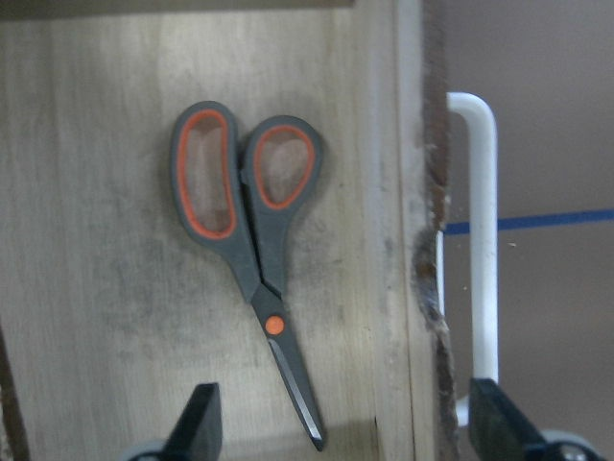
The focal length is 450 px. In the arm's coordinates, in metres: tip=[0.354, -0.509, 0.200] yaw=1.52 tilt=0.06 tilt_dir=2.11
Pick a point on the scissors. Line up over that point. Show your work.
Scissors: pixel (247, 237)
Spot straight below the gripper: (323, 324)
Error right in the picture ≈ -0.040 m
Error up in the picture ≈ 0.051 m
Picture right, in the arm's axes = (cos(yaw), sin(yaw)) = (cos(1.52), sin(1.52)) = (0.051, 0.999)
Picture up, in the arm's axes = (-sin(yaw), cos(yaw)) = (-0.999, 0.051)
Move = error right × picture right + error up × picture up = -0.040 × (0.051, 0.999) + 0.051 × (-0.999, 0.051) = (-0.053, -0.037) m
Target = tip + move = (0.354, -0.509) + (-0.053, -0.037) = (0.301, -0.546) m
Distance to move = √((-0.053)² + (-0.037)²) = 0.065 m
Already lined up (within 0.02 m)? 0.065 ≥ 0.02, so no
